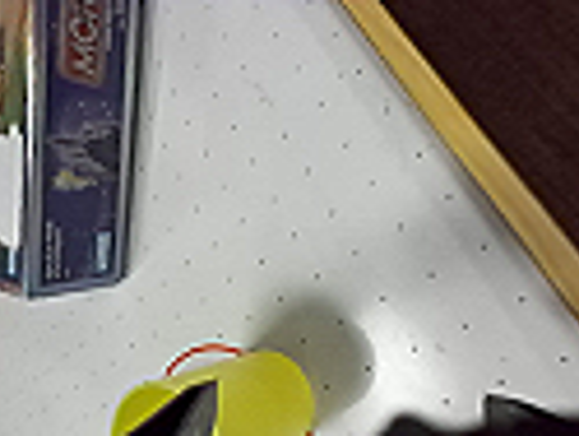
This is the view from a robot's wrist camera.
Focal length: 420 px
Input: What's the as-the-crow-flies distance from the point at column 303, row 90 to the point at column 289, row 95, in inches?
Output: 0.3 in.
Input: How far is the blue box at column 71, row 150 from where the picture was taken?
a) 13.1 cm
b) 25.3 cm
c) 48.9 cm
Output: b
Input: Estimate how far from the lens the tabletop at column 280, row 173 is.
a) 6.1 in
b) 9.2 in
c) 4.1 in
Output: b
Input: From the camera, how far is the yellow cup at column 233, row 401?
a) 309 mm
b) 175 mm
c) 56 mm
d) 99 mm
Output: b
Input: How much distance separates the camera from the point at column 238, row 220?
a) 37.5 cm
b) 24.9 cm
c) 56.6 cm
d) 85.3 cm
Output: b
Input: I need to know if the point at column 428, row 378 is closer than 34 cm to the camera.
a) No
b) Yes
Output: b
